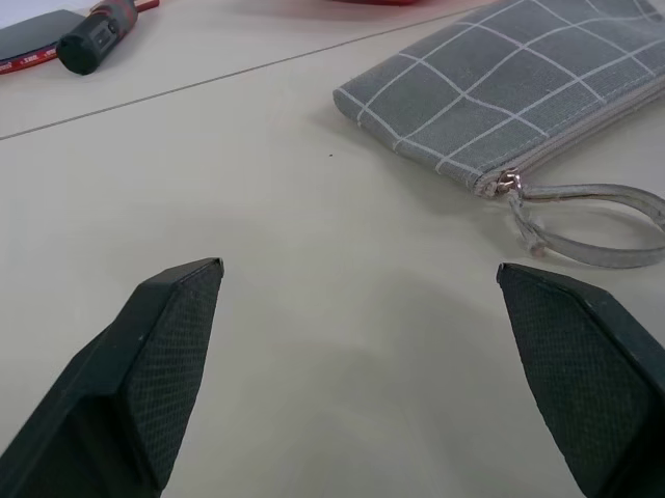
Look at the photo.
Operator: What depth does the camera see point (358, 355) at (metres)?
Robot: The depth is 0.123 m.
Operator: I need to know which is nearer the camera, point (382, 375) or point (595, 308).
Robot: The closer one is point (595, 308).
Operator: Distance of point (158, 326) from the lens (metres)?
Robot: Around 0.065 m.
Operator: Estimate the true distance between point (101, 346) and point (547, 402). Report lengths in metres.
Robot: I'd say 0.080 m.
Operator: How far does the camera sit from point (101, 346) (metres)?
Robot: 0.062 m.
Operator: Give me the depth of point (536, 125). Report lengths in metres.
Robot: Somewhere near 0.169 m.
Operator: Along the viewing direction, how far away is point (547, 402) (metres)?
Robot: Approximately 0.078 m.
